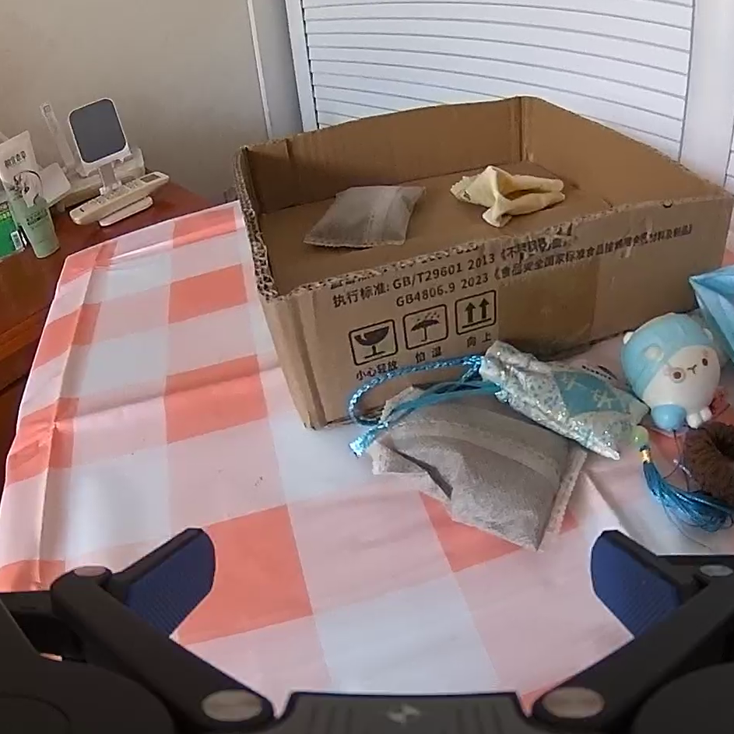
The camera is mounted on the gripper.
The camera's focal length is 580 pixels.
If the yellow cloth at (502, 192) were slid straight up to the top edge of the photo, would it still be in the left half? no
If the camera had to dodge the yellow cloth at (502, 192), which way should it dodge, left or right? left
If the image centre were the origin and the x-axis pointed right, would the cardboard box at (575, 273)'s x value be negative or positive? positive
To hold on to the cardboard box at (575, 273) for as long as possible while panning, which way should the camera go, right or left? right
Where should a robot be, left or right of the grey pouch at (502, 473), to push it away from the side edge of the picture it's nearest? right
